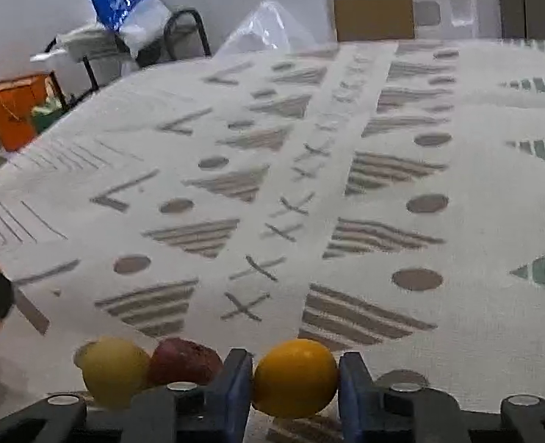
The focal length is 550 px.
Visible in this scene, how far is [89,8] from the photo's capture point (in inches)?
77.66

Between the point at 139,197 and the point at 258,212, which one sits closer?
the point at 258,212

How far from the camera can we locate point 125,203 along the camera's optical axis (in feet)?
0.985

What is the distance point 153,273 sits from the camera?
23.7 centimetres

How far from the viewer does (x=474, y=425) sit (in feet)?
0.282

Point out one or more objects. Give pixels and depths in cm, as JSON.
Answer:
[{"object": "dark red wrinkled fruit", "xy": [182, 362], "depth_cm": 17.6}, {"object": "pale yellow-green round fruit", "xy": [114, 369], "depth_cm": 18.0}, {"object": "tablecloth", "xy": [357, 159], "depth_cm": 27.5}, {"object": "small round yellow-orange fruit", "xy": [294, 379], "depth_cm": 13.3}]

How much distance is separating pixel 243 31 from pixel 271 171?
1.411 metres

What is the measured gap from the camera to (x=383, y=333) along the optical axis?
186 mm

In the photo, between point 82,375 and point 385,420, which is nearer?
point 385,420

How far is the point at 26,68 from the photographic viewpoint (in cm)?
227.8

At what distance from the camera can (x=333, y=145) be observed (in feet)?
0.964

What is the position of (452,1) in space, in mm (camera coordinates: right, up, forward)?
(515, 644, 1447)

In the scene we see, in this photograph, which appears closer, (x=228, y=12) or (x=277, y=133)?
(x=277, y=133)

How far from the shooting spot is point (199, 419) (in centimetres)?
9.5

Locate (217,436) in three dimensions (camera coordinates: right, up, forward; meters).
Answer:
(-0.010, -0.038, 0.093)

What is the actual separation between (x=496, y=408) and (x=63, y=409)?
12.5cm

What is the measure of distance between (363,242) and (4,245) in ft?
0.695

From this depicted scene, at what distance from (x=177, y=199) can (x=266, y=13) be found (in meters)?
1.422
